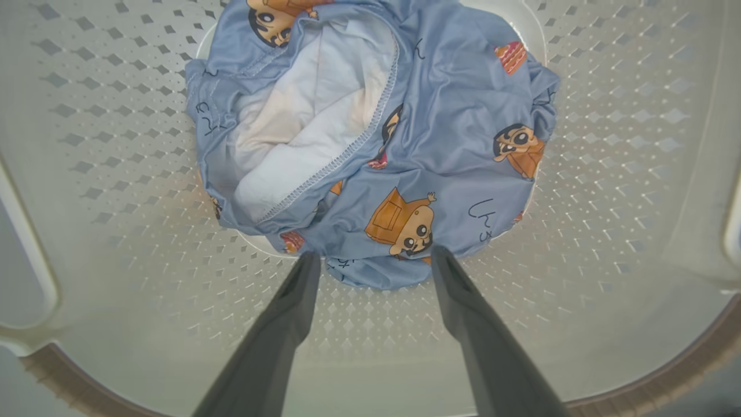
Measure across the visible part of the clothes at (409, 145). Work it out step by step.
Real span ≈ 21.9 cm
Edges: (196, 145), (545, 145)
Apparent span = 545 - 196 = 349 px
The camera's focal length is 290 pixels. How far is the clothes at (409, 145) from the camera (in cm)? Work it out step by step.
Distance from the camera = focal length × real span / apparent span = 290 × 21.9 / 349 = 18.2 cm
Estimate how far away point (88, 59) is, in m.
0.122
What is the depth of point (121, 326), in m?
0.131
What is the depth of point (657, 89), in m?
0.122
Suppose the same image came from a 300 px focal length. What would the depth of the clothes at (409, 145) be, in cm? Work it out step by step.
Distance from the camera = focal length × real span / apparent span = 300 × 21.9 / 349 = 18.8 cm
